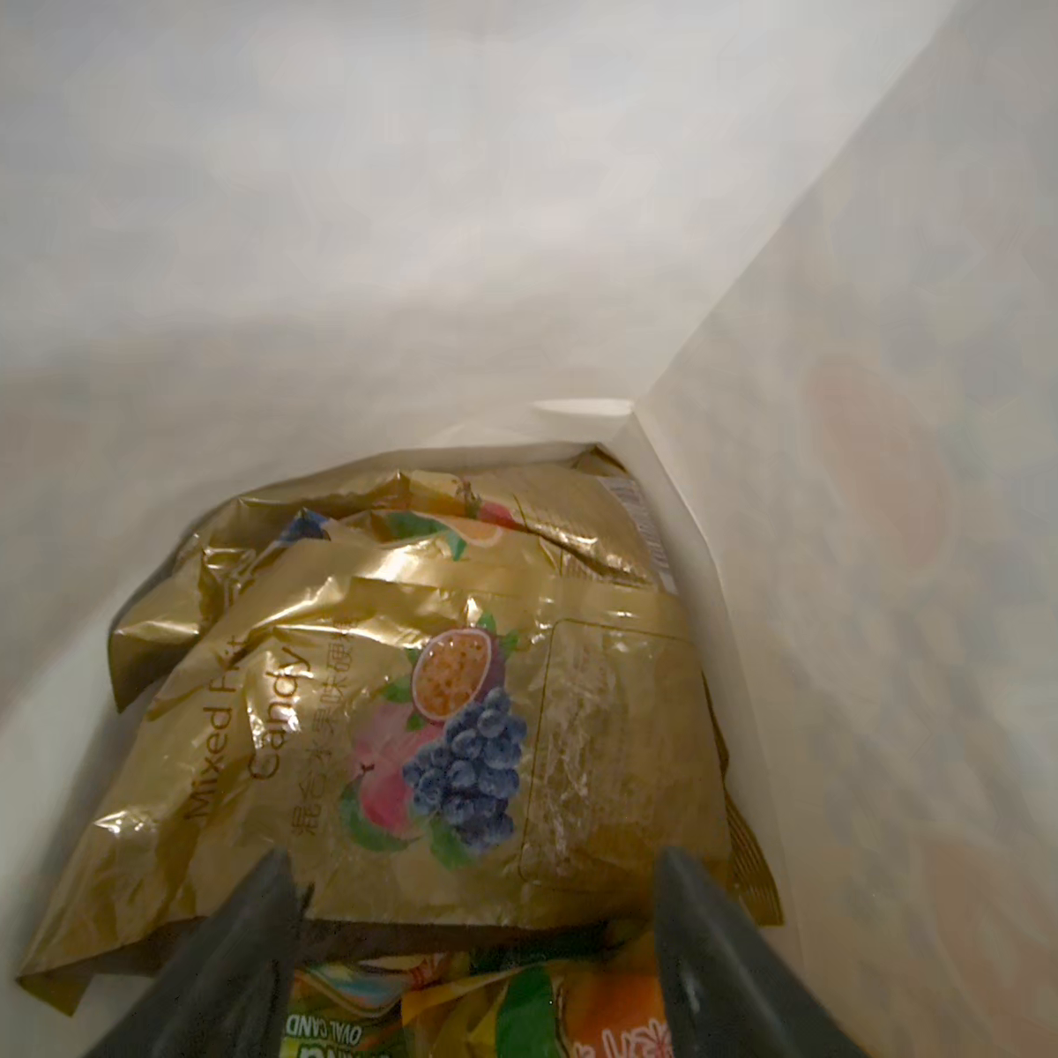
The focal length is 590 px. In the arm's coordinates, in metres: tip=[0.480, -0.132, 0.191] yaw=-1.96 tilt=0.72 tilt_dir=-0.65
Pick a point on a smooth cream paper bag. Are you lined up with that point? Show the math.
Smooth cream paper bag: at (830, 460)
Where the gripper would land if lowered vertically: (400, 776)
Offset right in the image ~ 0.097 m
Offset up in the image ~ 0.080 m
Image right, in the arm's axes = (cos(yaw), sin(yaw)) = (cos(-1.96), sin(-1.96)) = (-0.379, -0.925)
Image up, in the arm's axes = (-sin(yaw), cos(yaw)) = (0.925, -0.379)
Move = offset right * image right + offset up * image up = 0.097 * (-0.379, -0.925) + 0.080 * (0.925, -0.379) = (0.037, -0.120) m
Goal = tip + move = (0.480, -0.132) + (0.037, -0.120) = (0.517, -0.252) m
Length of the move = sqrt(0.037**2 + (-0.120)**2) = 0.126 m
Lined up (within 0.02 m)? 0.126 >= 0.02, so no
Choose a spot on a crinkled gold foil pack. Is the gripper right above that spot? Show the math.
Crinkled gold foil pack: at (416, 733)
Where the gripper would land if lowered vertically: (400, 776)
Offset right in the image ~ 0.005 m
Offset up in the image ~ 0.013 m
Image right, in the arm's axes = (cos(yaw), sin(yaw)) = (cos(-1.96), sin(-1.96)) = (-0.379, -0.925)
Image up, in the arm's axes = (-sin(yaw), cos(yaw)) = (0.925, -0.379)
Move = offset right * image right + offset up * image up = 0.005 * (-0.379, -0.925) + 0.013 * (0.925, -0.379) = (0.010, -0.010) m
Goal = tip + move = (0.480, -0.132) + (0.010, -0.010) = (0.490, -0.142) m
Length of the move = sqrt(0.010**2 + (-0.010)**2) = 0.014 m
Lined up (within 0.02 m)? 0.014 < 0.02, so yes
